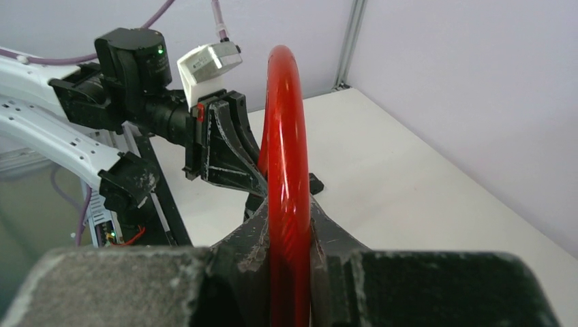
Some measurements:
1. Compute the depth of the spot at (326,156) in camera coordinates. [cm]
77.4 cm
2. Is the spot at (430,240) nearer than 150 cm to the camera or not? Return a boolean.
true
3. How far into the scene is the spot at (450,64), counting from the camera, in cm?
74.3 cm
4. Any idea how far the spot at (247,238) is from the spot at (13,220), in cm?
69.1 cm
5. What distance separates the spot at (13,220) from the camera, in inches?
21.5 in
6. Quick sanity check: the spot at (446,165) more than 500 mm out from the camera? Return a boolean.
true
